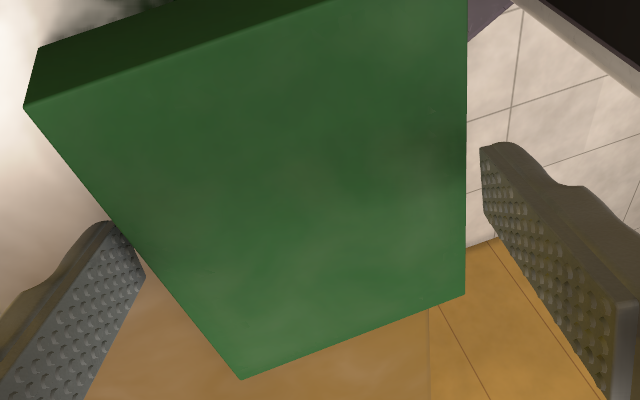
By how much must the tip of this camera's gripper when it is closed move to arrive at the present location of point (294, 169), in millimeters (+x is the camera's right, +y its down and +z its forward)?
(-2, -13, -13)

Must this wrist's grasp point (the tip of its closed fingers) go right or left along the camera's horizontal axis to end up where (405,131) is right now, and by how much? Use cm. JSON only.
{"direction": "right", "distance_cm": 2.9}

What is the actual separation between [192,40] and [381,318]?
0.14m

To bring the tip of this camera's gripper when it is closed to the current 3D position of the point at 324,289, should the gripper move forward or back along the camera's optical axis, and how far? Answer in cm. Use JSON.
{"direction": "forward", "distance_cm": 2.9}

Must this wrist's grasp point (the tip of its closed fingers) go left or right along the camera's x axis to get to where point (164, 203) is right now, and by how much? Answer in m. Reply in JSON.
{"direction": "left", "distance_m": 0.035}

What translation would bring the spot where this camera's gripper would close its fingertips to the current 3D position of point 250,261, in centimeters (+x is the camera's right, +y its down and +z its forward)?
(-1.6, 1.4, 0.7)

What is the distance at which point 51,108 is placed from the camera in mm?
103

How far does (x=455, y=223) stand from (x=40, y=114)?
12.8 centimetres

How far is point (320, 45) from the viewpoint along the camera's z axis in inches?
4.37

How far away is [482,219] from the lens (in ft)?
5.71

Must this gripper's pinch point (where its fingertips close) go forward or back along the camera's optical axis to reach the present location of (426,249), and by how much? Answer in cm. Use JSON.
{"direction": "forward", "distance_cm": 3.0}

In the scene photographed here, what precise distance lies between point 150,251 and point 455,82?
9.5cm

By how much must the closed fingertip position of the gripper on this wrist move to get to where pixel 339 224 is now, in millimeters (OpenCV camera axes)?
(11, 3, 8)

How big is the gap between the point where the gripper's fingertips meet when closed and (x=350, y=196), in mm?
15

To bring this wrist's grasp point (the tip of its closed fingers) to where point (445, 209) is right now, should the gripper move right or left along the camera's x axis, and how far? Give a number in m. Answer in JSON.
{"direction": "right", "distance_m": 0.047}

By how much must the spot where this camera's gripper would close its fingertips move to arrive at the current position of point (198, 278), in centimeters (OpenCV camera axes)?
(-3.2, 1.9, 0.6)

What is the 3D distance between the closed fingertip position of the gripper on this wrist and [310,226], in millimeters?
6

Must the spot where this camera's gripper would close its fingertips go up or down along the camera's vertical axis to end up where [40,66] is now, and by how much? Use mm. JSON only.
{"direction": "up", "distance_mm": 35}

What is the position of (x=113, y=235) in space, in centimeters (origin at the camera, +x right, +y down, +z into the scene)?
(-5.8, 1.0, 13.9)

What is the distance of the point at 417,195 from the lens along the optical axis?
0.508 ft
